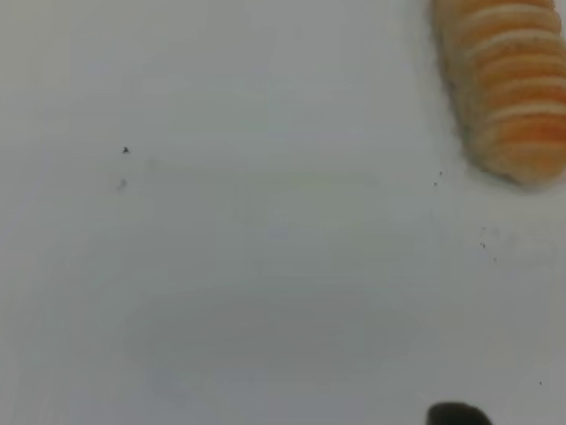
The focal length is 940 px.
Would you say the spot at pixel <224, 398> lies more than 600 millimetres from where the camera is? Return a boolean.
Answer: False
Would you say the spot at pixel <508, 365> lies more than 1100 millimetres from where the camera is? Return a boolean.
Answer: False
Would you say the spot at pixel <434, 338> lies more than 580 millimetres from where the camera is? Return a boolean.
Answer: False
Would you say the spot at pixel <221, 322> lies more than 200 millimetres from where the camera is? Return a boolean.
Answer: True
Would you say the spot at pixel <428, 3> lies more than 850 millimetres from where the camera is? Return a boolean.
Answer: False
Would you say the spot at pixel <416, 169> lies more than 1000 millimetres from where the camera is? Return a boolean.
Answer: False
